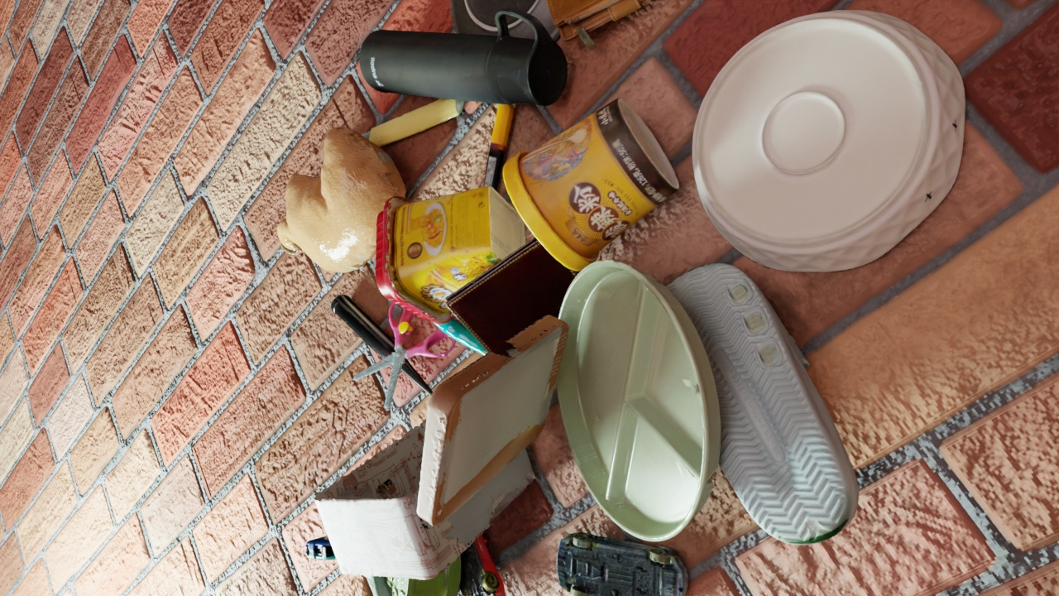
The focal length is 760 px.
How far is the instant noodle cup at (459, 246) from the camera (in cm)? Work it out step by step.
Edge pixels: (376, 243), (526, 243)
True size parallel to the image plane: about 14.8 cm
Size in the image = 526 - 376 = 150 px
Distance = focal length * true size / size in the image = 760 * 14.8 / 150 = 75.0 cm
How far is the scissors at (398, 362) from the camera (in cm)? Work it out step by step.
Edge pixels: (440, 330), (386, 411)
True size parallel to the image plane: about 10.7 cm
Size in the image = sqrt((440 - 386)^2 + (411 - 330)^2) = 97 px
Distance = focal length * true size / size in the image = 760 * 10.7 / 97 = 83.8 cm
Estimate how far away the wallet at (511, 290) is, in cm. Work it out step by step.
Edge pixels: (468, 330), (560, 263)
True size parallel to the image plane: about 10.6 cm
Size in the image = sqrt((560 - 468)^2 + (330 - 263)^2) = 114 px
Distance = focal length * true size / size in the image = 760 * 10.6 / 114 = 70.7 cm
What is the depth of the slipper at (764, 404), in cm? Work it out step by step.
Edge pixels: (697, 267), (817, 542)
True size parallel to the image plane: about 23.2 cm
Size in the image = sqrt((817 - 697)^2 + (542 - 267)^2) = 300 px
Distance = focal length * true size / size in the image = 760 * 23.2 / 300 = 58.8 cm
